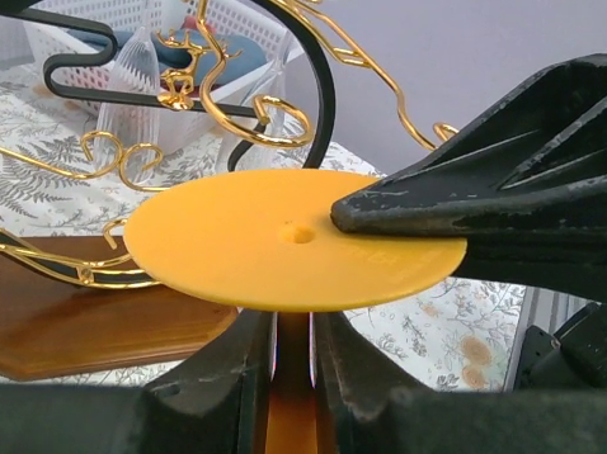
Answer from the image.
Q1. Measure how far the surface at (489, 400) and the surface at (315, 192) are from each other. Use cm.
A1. 9.8 cm or so.

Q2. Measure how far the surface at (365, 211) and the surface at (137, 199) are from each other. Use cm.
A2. 46.4 cm or so.

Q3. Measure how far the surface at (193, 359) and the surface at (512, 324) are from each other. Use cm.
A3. 60.3 cm or so.

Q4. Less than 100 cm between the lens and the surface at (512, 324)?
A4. yes

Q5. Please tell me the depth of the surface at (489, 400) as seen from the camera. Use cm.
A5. Depth: 3.4 cm.

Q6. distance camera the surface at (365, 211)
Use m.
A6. Its depth is about 0.110 m.

